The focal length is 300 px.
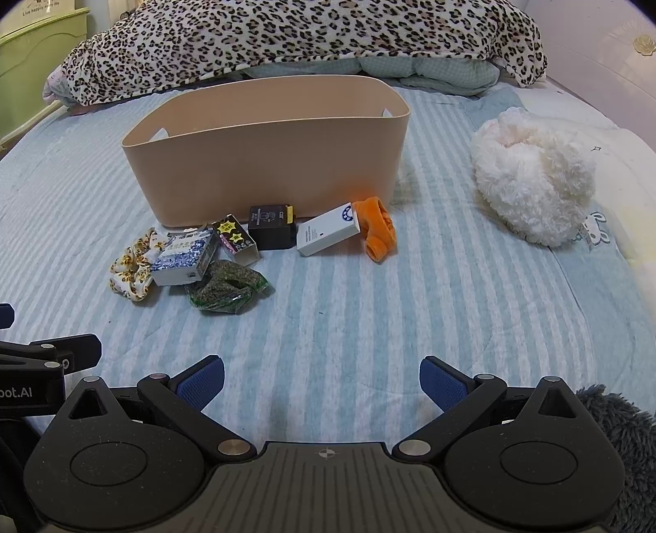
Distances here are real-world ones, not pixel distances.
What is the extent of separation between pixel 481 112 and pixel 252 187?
61.2 cm

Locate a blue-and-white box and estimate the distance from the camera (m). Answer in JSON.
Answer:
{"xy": [187, 256], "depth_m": 0.246}

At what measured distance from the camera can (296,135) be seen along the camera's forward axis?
22.9 cm

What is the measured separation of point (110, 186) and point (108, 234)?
0.125 metres

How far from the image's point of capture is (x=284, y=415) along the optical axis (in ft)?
0.706

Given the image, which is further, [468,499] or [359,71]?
[359,71]

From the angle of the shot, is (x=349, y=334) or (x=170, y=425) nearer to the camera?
(x=170, y=425)

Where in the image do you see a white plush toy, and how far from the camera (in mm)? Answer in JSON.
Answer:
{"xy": [533, 180], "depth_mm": 275}

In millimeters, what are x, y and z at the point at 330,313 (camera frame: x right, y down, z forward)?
(3, 22, 267)

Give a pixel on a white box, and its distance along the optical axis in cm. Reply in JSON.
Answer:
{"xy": [328, 231], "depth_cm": 28.3}

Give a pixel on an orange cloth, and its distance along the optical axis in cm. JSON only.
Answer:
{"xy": [379, 229], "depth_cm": 28.2}

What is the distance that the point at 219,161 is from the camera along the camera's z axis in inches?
9.49

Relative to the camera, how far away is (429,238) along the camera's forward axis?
1.054 feet

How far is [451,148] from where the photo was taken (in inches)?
17.63

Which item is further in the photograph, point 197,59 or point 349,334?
point 197,59

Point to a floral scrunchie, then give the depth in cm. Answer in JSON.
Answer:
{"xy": [133, 264], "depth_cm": 25.5}

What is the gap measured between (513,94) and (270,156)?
2.292 feet

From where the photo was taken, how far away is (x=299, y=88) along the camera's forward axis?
35.6cm

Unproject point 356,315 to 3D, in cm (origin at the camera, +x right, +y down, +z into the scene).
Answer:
(2.6, 2.4, 26.6)

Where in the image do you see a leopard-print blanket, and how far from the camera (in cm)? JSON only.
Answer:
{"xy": [286, 41], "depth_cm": 53.9}

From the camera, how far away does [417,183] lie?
375mm

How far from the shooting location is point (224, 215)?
29.8 centimetres

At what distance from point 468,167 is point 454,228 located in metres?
0.158
